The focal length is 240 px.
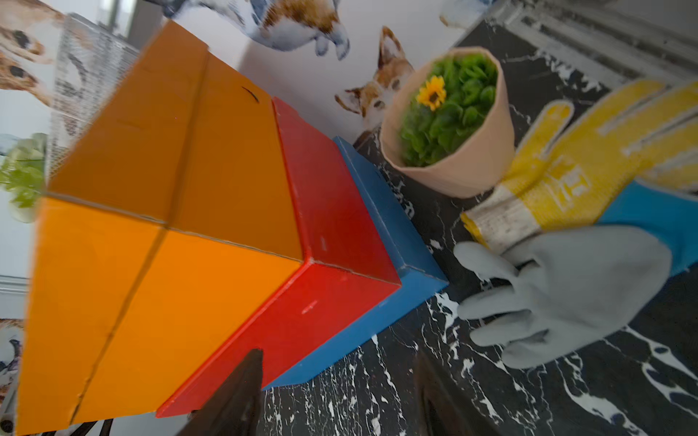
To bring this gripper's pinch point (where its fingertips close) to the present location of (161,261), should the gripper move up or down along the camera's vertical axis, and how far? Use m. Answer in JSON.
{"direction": "up", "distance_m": 0.031}

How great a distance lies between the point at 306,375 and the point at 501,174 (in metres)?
0.420

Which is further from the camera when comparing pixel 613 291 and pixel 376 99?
pixel 376 99

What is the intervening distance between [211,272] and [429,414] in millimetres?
126

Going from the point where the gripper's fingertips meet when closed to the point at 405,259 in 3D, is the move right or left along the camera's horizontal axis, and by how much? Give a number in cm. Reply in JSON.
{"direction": "right", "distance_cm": 7.0}

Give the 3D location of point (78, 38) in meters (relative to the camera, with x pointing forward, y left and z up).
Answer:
(0.306, 0.327, 0.215)

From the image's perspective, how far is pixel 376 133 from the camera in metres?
0.520

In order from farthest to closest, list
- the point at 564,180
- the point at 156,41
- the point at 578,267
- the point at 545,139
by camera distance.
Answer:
the point at 545,139
the point at 564,180
the point at 578,267
the point at 156,41

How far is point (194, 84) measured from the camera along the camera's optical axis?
20.0 cm

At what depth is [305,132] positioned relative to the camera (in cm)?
31.6

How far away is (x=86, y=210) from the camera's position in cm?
9.5

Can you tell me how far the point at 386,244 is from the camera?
0.270 m

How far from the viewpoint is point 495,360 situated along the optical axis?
0.872 ft

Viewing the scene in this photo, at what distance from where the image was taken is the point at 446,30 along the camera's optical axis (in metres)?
0.434

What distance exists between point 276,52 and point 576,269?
0.489m

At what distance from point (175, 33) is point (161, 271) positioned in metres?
0.226

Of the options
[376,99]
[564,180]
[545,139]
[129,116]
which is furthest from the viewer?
[376,99]

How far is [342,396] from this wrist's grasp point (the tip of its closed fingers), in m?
0.373

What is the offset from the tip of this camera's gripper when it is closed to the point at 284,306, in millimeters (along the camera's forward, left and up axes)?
(98, 44, -12)

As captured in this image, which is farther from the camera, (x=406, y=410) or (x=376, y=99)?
(x=376, y=99)

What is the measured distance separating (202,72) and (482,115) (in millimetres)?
267

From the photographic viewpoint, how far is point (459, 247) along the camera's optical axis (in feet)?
0.944

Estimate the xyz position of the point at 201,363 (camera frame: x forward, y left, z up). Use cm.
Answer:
(23.2, 13.0, -12.6)

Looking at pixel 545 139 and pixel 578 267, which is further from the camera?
pixel 545 139

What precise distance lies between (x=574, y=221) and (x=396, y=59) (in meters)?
0.376

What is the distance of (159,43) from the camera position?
0.662 feet

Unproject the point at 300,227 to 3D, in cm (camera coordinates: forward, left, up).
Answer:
(18.0, 2.8, -0.4)
